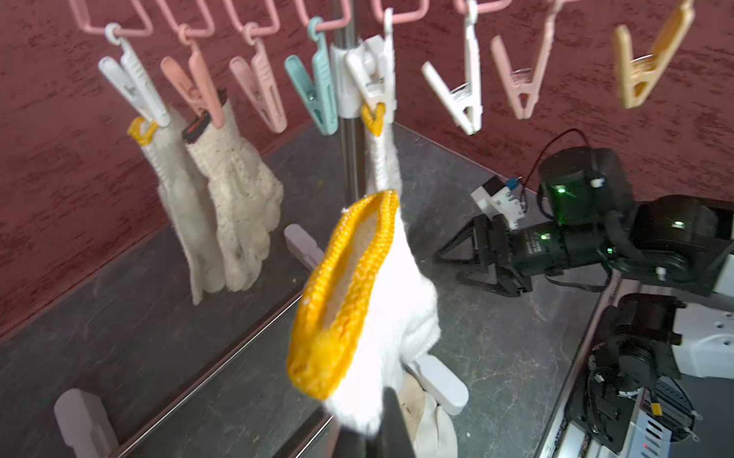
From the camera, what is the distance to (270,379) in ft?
1.69

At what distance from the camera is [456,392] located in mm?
459

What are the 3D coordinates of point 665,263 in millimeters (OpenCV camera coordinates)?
(273, 29, 307)

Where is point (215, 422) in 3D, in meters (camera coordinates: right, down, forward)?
(-0.210, 0.250, 0.484)

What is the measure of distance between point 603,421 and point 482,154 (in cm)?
54.6

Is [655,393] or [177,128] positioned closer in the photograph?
[177,128]

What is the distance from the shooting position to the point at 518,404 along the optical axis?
0.49 meters

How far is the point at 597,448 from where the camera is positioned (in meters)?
0.46

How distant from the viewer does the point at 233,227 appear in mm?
362

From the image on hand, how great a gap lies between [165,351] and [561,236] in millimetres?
586

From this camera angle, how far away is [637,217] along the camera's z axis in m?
0.35

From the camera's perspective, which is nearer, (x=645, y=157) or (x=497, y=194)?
(x=497, y=194)

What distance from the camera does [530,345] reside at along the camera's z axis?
1.755ft

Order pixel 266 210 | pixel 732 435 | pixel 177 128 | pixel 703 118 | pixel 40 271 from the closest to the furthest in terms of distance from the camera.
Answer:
pixel 177 128 < pixel 266 210 < pixel 732 435 < pixel 703 118 < pixel 40 271

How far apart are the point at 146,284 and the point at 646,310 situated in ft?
2.49

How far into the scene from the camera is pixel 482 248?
0.42 m

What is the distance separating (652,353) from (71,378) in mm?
787
